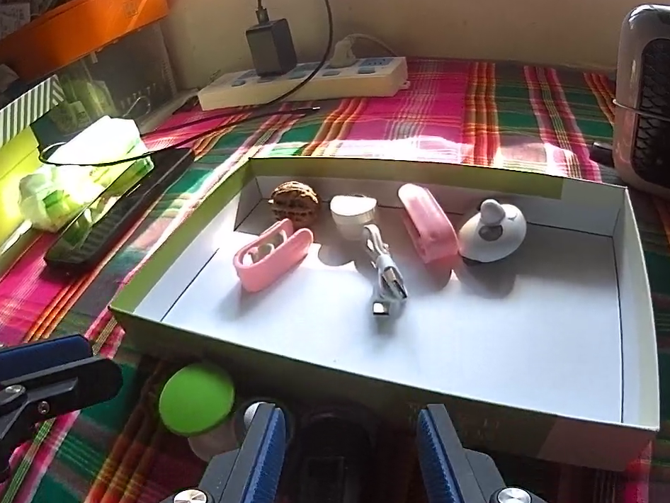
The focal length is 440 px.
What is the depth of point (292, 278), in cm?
24.0
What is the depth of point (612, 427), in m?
0.117
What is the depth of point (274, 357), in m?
0.159
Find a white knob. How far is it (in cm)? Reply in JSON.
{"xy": [492, 230], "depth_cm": 21.1}
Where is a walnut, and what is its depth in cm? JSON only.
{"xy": [294, 198], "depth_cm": 25.4}
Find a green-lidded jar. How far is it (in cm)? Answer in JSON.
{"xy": [196, 399], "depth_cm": 16.0}
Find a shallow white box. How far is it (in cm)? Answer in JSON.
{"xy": [637, 285], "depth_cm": 16.1}
